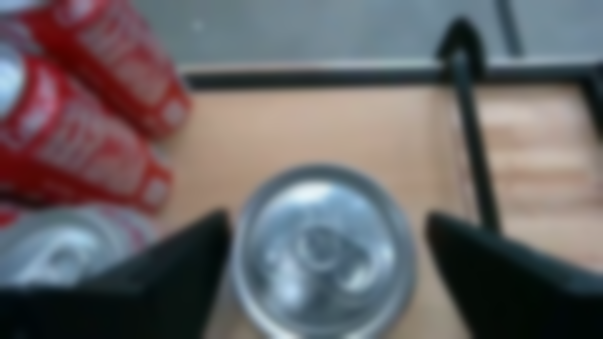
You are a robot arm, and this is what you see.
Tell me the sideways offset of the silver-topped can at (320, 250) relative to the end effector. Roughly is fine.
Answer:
Left 6 mm.
